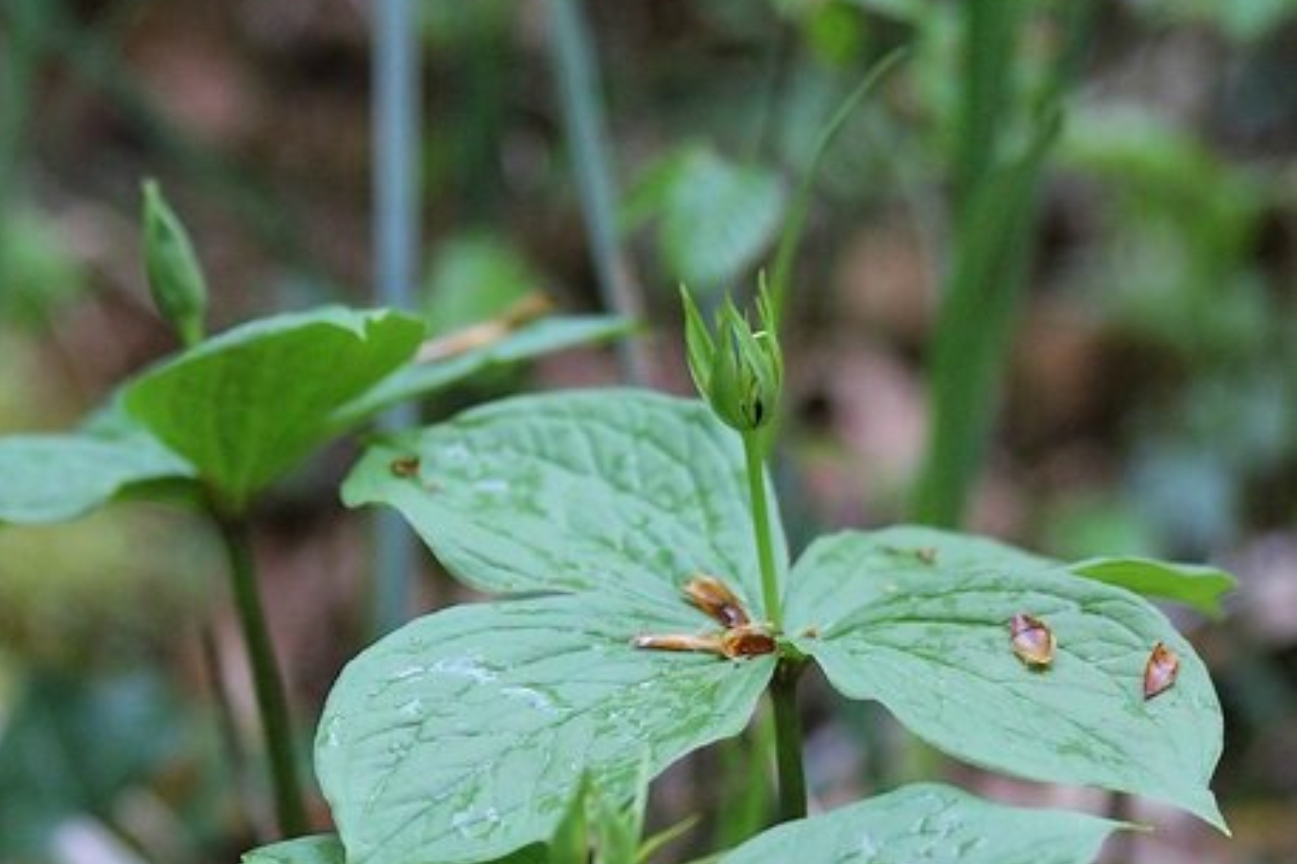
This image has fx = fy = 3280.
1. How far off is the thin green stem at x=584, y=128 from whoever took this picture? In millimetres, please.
Maybe 747 mm.
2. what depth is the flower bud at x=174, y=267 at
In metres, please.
I'd estimate 0.547 m.
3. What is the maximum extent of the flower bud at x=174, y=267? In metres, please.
That's around 0.028 m.
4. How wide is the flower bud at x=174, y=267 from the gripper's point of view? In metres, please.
Around 0.009 m, I'd say.
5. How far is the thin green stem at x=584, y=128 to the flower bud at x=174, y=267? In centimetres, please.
21.7 cm
